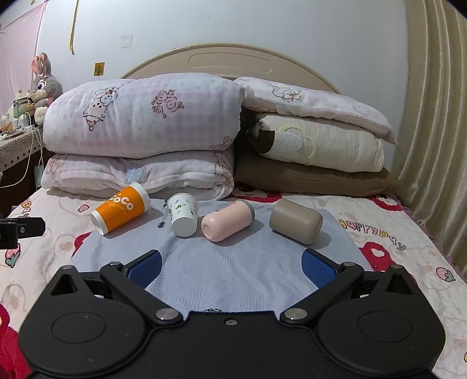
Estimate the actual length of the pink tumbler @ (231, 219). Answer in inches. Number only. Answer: 5
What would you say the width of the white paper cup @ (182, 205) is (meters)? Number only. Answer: 0.06
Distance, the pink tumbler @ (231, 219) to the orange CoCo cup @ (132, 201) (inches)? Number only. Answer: 9
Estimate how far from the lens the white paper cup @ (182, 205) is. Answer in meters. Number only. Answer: 0.43
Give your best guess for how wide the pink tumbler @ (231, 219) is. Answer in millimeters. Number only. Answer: 56
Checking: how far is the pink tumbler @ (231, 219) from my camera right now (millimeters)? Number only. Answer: 428
